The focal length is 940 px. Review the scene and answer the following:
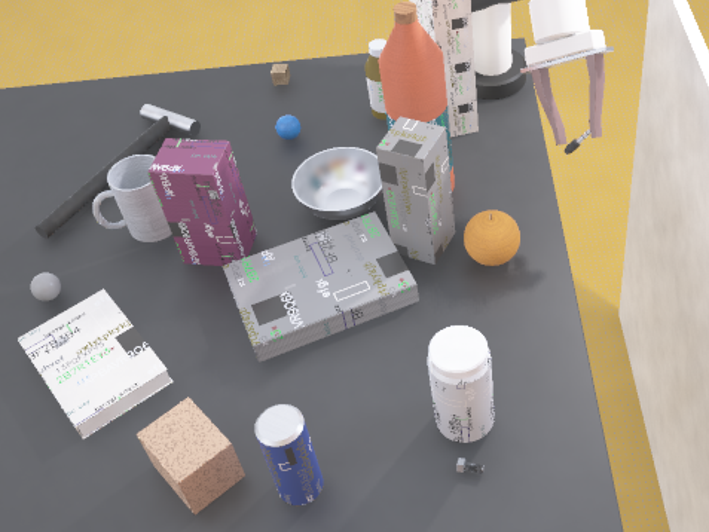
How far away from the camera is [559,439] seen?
1100 mm

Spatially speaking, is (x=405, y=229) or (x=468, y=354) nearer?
(x=468, y=354)

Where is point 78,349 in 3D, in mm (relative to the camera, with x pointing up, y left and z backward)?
(-110, 361, -1266)

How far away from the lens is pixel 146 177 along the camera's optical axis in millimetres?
1435

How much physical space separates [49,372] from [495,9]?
836 mm

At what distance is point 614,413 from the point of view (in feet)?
6.737

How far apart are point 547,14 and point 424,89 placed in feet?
0.619

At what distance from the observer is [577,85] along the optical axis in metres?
2.853

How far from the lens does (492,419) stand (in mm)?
1112

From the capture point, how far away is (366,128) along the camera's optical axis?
1542mm

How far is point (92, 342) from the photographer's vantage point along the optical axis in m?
1.271

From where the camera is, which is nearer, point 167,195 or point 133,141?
point 167,195

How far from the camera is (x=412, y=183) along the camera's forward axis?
1215mm

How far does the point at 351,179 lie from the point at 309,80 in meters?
0.289

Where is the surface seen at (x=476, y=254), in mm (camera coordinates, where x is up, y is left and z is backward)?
(15, -165, -1268)

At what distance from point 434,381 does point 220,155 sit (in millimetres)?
439
